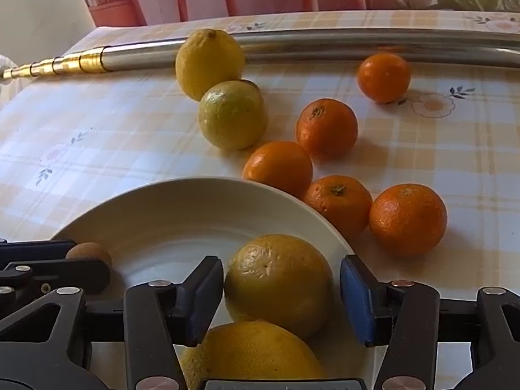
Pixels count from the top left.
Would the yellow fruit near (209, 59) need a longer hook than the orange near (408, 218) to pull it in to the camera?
yes

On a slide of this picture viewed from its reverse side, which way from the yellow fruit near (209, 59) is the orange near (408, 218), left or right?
left

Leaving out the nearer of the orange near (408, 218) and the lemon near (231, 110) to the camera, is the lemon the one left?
yes

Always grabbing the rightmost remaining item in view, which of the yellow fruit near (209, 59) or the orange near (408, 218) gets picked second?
the yellow fruit

